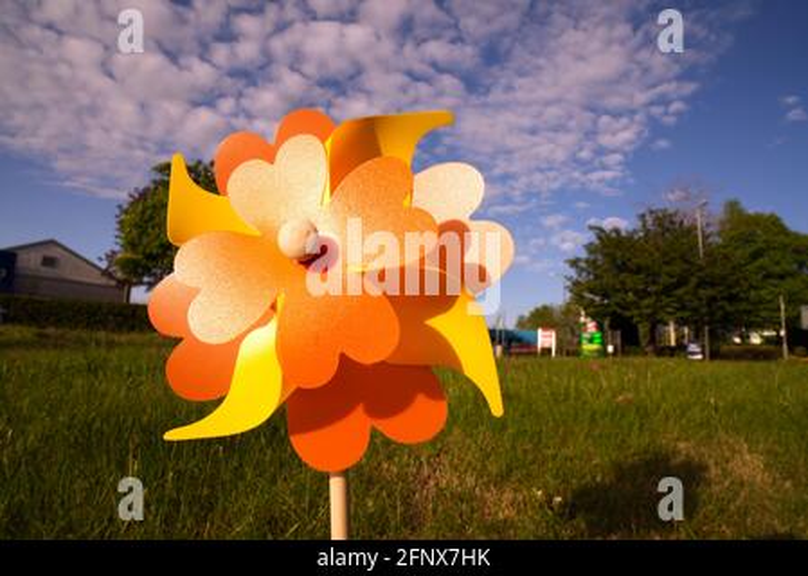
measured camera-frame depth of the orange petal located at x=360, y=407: 541 millimetres
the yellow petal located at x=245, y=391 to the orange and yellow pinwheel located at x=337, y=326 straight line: 94 millimetres
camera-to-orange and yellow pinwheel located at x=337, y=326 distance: 511 millimetres
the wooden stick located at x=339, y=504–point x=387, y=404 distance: 83 millimetres
